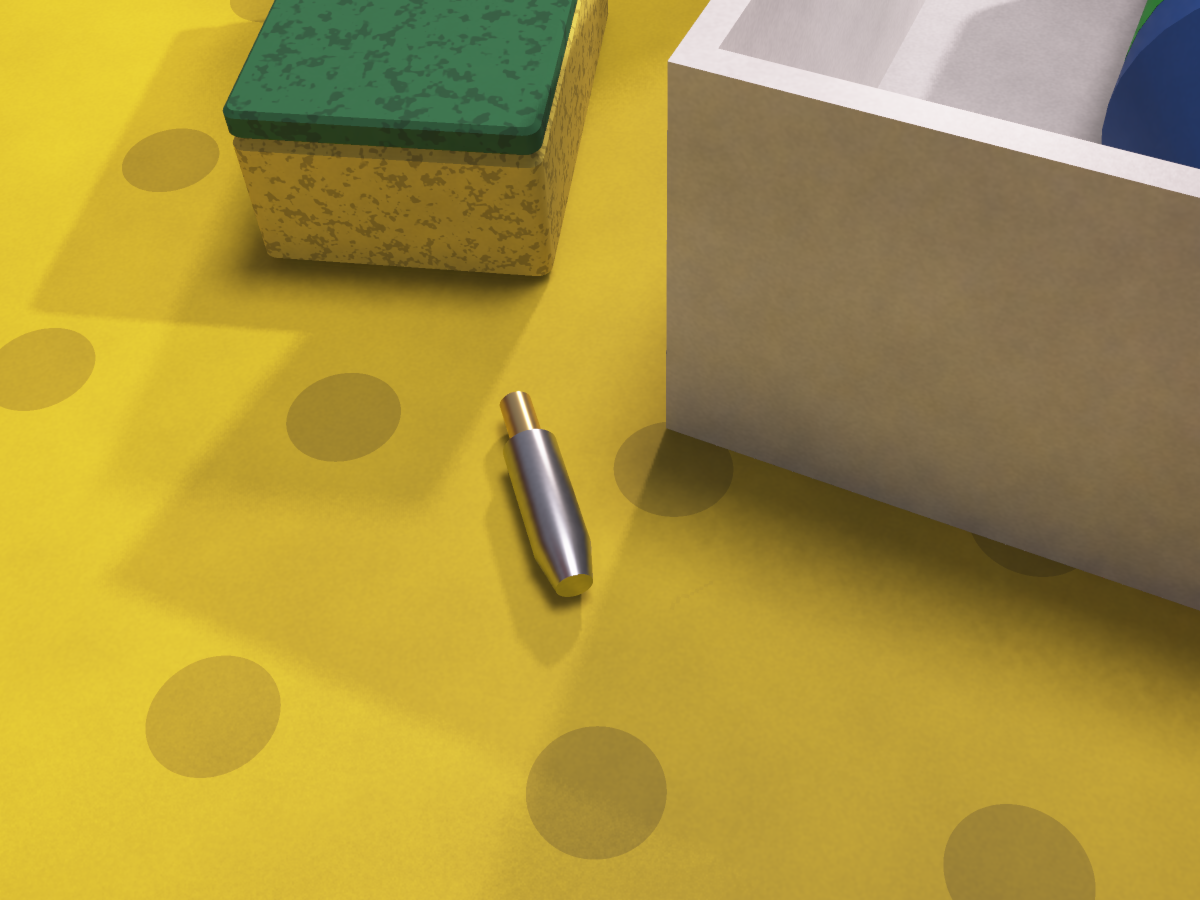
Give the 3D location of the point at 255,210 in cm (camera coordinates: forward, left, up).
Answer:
(25.0, 6.4, 4.4)

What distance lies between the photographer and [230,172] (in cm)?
27.8

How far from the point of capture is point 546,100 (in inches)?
9.15

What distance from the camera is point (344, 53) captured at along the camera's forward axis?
0.24 metres

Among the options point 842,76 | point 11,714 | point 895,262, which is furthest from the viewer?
point 842,76

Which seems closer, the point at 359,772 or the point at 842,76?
the point at 359,772

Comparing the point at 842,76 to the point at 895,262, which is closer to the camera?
the point at 895,262

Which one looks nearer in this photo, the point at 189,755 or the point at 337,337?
the point at 189,755

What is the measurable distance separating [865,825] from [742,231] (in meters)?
0.09

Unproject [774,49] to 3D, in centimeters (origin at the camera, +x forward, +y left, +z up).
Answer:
(19.9, -2.6, 5.9)

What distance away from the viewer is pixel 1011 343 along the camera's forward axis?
183mm

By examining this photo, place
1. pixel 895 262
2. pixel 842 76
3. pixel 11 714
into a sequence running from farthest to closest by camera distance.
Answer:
pixel 842 76 → pixel 11 714 → pixel 895 262

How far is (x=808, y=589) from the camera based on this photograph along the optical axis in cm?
21.1

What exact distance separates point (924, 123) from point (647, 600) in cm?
8.5

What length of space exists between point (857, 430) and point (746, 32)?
0.208 ft

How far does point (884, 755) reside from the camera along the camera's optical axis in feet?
0.64

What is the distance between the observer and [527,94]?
0.23 metres

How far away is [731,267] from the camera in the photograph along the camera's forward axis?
19.6cm

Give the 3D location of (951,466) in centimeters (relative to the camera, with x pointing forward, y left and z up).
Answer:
(20.7, -5.4, -0.3)

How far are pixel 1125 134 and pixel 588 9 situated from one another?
108 mm

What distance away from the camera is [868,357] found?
0.647 ft

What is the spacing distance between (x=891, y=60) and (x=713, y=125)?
0.12m

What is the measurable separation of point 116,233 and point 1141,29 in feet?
0.63
